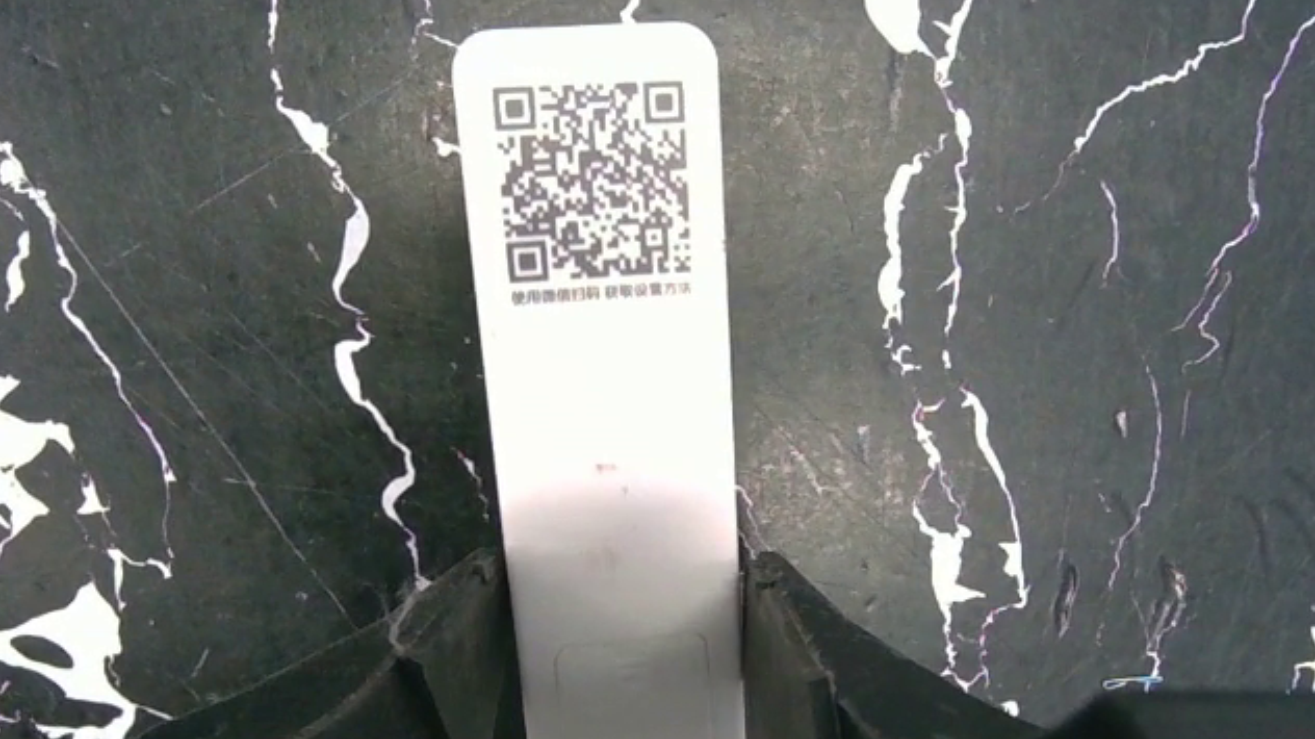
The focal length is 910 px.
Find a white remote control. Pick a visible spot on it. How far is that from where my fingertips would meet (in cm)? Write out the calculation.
Where the fingertips would meet: at (619, 574), depth ≈ 14.9 cm
White remote control: at (589, 103), depth ≈ 11.8 cm
Ahead = object depth - fingertip depth = 11.8 - 14.9 = -3.1 cm
Right of the fingertips ≈ -0.2 cm
Down from the fingertips ≈ -6.5 cm
Straight-line distance = √(ahead² + right² + down²) = √((-3.1)² + (-0.2)² + (-6.5)²) = 7.2 cm
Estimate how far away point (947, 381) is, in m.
0.16
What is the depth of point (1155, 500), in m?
0.17
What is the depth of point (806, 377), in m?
0.15
